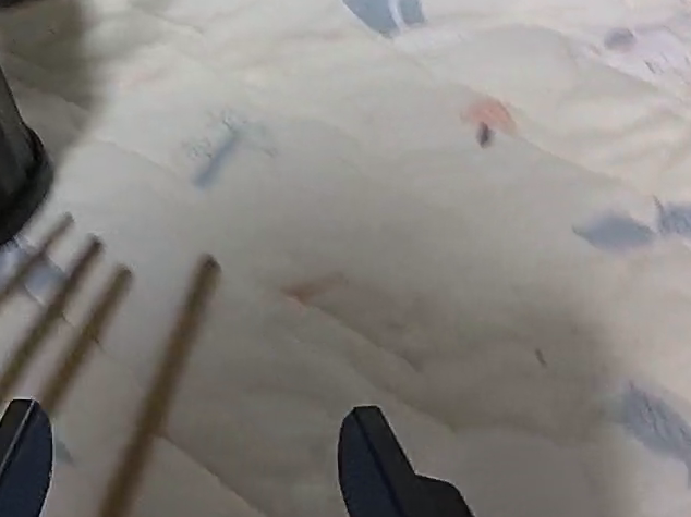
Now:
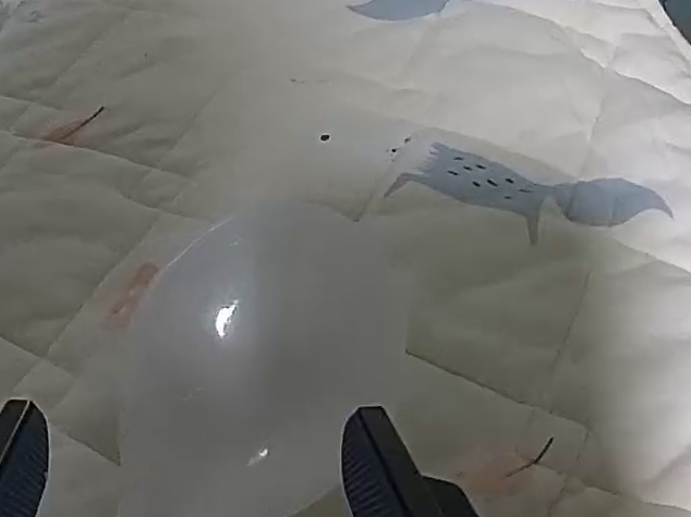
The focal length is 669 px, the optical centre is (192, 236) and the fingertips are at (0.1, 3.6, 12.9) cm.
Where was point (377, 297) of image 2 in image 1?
out of view
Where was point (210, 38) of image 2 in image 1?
[442, 225]
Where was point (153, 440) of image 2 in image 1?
out of view
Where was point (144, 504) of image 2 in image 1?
out of view
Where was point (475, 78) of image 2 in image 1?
[667, 326]
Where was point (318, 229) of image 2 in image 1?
[527, 447]
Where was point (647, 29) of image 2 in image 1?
out of view
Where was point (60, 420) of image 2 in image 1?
out of view
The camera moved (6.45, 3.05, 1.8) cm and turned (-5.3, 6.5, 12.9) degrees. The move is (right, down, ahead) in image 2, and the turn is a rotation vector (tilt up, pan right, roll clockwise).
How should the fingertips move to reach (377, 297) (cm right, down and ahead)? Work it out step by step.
In image 1: out of view, so can't triangulate
Estimated depth ≈ 16.5 cm
Right of the camera ≈ 4.7 cm
Down from the camera ≈ 1.6 cm
Offset = (right, down, depth) − fingertips = (4.7, 1.6, 16.5) − (0.1, 3.6, 12.9) = (4.6, -2.0, 3.6) cm
Is that point where the fingertips would close? no
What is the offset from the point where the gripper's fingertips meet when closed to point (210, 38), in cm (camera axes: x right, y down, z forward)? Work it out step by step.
In image 1: (442, 225)
Lens distortion: too large to triangulate
Estimated depth ≈ 26.6 cm
Right of the camera ≈ 0.8 cm
Down from the camera ≈ -8.1 cm
Offset = (right, down, depth) − fingertips = (0.8, -8.1, 26.6) − (0.1, 3.6, 12.9) = (0.7, -11.7, 13.7) cm
Is that point where the fingertips would close? no
